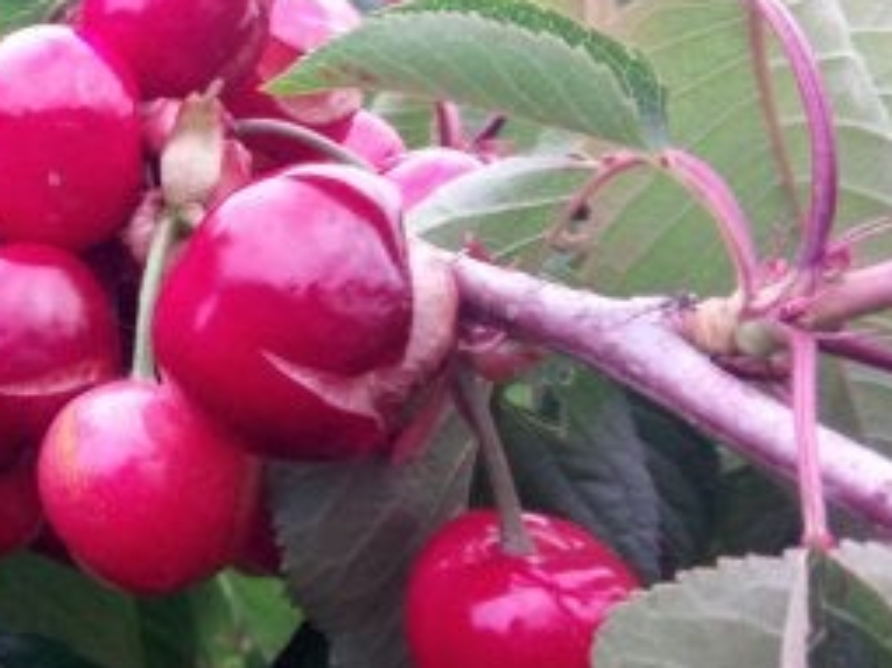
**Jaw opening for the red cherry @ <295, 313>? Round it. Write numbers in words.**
two centimetres

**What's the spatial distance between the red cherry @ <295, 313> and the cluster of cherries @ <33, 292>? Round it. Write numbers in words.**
three centimetres

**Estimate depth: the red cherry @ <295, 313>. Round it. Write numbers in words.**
twenty-one centimetres

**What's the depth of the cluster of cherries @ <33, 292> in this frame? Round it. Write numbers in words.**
twenty-two centimetres

